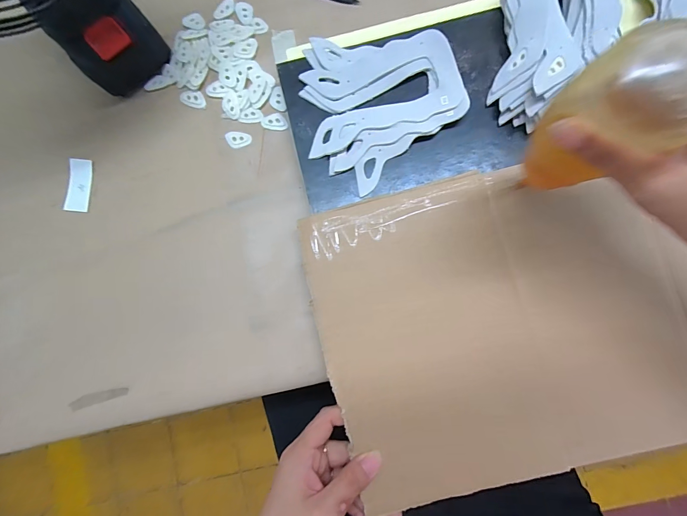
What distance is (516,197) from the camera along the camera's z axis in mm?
279

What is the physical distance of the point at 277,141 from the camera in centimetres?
32.1

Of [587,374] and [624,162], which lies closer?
[624,162]

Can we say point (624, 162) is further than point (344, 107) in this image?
No

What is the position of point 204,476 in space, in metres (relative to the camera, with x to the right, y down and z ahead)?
(-0.425, 0.668, 1.010)

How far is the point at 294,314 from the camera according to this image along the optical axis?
29.7cm

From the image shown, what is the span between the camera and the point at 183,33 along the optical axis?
335 millimetres

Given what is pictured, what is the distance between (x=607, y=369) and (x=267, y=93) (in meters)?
0.383

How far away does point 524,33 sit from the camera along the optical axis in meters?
0.267

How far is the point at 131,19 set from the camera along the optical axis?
0.286 meters

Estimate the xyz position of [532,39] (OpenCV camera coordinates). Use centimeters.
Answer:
(15.0, -17.3, 26.2)

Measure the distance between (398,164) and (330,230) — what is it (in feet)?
0.273

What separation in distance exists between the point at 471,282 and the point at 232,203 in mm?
232

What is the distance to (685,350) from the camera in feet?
0.842

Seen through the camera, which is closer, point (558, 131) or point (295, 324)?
point (558, 131)

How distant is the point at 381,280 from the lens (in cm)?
28.0

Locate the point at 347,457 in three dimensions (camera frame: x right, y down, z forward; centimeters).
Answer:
(0.3, 15.9, 26.5)

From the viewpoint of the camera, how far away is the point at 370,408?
0.268m

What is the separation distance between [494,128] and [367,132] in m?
0.109

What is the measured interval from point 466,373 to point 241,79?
0.341m

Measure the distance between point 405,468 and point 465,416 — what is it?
0.207 ft
